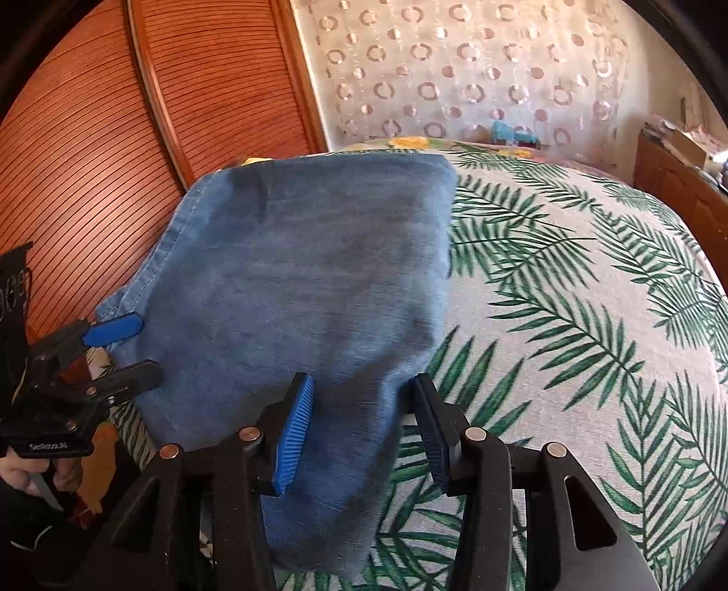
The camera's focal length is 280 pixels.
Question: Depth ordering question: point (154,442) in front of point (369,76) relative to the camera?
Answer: yes

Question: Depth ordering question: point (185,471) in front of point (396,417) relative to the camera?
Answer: yes

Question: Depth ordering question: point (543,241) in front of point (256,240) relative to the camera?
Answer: yes

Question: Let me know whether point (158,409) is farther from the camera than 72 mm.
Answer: yes

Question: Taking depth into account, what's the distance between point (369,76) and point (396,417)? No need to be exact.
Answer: Roughly 2286 mm.

